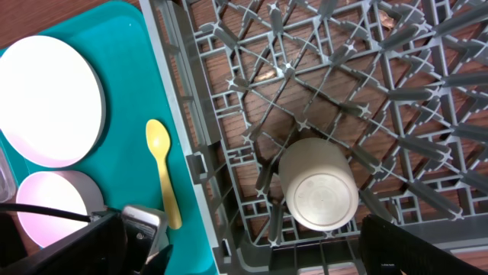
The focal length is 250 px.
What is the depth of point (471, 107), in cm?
25.6
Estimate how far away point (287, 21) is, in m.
0.287
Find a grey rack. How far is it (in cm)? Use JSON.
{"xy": [366, 69], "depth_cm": 27.6}
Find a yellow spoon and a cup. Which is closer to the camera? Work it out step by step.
Yellow spoon: pixel (162, 176), depth ≈ 34.4 cm
Cup: pixel (318, 186), depth ≈ 19.5 cm
Depths: 19.5 < 34.4
Closer: cup
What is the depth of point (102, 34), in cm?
34.0
